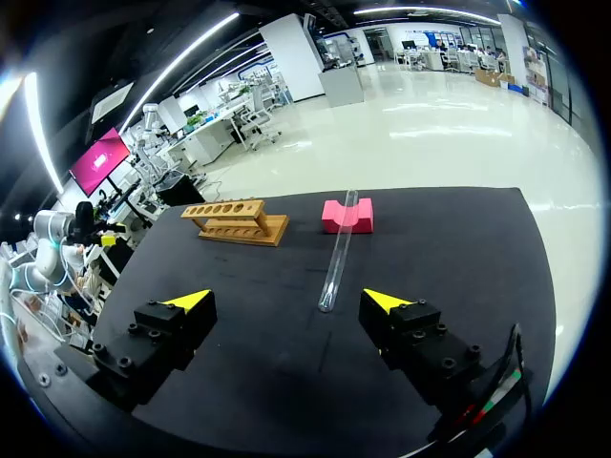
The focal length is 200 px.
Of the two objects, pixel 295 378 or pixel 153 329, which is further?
pixel 295 378

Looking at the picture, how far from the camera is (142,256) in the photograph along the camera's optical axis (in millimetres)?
557

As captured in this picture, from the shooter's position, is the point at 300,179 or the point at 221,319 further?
the point at 300,179

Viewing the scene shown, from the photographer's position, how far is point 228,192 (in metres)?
2.389

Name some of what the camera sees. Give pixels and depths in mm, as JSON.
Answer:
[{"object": "tube", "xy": [337, 259], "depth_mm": 298}, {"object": "block", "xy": [346, 217], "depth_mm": 318}]

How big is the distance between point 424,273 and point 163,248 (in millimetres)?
650

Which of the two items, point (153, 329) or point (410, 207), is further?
point (410, 207)

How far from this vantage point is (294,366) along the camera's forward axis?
0.207 meters

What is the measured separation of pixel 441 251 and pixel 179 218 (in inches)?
28.70

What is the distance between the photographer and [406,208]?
1.024ft

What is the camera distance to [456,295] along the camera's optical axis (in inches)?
7.23

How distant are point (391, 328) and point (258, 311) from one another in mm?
246

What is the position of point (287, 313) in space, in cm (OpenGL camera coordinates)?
(-0.7, -13.0, -26.6)

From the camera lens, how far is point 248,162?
280.3 cm

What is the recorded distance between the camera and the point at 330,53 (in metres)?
3.803

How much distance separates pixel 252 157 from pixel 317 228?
2787mm

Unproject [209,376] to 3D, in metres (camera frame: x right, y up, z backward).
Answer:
(-0.128, -0.237, -0.222)

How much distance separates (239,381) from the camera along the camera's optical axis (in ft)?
0.686
